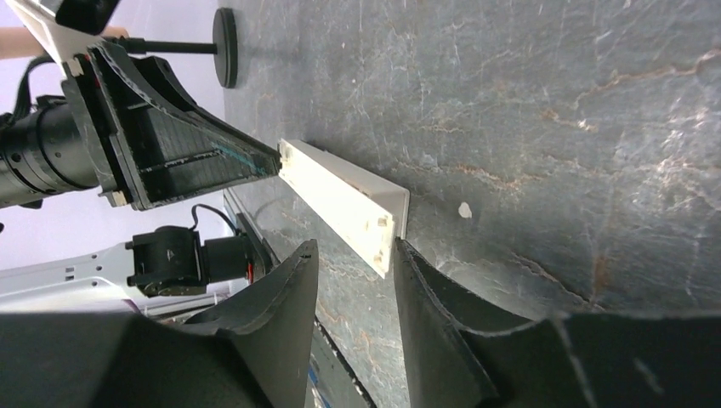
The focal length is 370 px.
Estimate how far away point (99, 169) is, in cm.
22.3
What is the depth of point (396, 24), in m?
0.173
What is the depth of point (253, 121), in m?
0.466
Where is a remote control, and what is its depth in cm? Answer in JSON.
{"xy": [374, 226], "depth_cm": 15.7}
